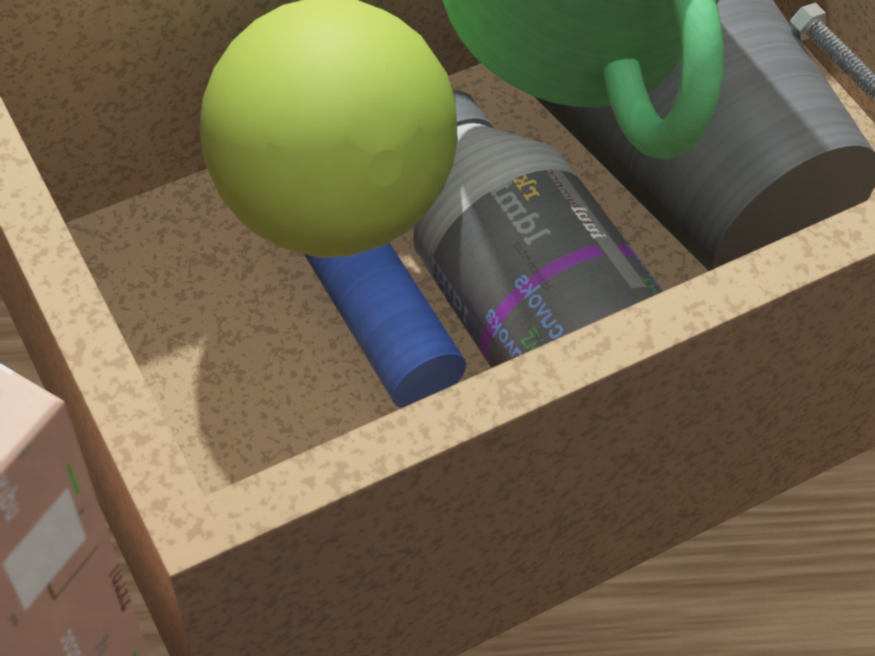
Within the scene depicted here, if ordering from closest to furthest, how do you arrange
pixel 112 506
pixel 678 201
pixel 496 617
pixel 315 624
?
pixel 315 624 < pixel 112 506 < pixel 496 617 < pixel 678 201

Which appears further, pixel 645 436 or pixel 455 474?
pixel 645 436

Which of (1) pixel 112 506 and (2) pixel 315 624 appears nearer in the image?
(2) pixel 315 624

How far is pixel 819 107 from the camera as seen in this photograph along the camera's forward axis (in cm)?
45.3

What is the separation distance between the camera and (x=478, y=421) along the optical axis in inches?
13.35

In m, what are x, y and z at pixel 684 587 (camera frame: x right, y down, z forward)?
(0.069, 0.073, 0.449)

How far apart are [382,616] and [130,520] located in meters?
0.07

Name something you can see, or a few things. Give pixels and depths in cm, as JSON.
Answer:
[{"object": "cylinder", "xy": [391, 323], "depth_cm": 46.5}]

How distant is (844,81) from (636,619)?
0.705 feet

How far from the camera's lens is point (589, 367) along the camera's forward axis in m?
0.35

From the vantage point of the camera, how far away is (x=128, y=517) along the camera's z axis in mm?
362

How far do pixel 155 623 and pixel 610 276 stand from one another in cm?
15.8

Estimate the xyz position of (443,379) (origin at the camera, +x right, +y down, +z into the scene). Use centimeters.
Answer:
(0.2, 1.5, 47.1)

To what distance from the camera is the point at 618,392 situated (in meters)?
0.36

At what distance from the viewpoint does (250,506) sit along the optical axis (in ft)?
1.07

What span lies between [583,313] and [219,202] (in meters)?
0.14

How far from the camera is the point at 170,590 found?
1.091ft

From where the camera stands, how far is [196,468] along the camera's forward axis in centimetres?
46.4
